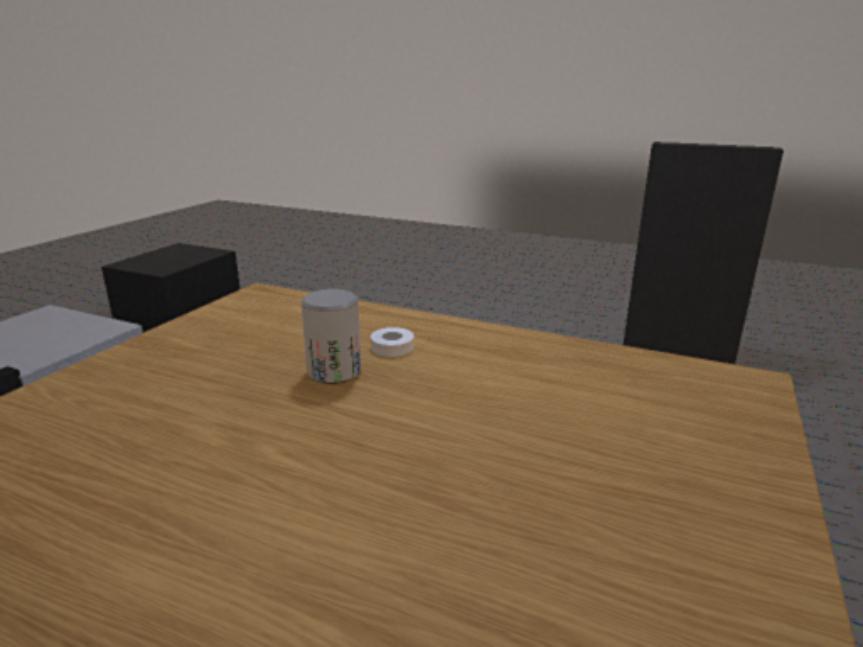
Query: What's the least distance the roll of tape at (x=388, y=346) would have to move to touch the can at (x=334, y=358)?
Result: 4.2 centimetres
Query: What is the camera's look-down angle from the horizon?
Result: 23°
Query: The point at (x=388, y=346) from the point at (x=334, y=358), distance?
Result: 10.9 centimetres
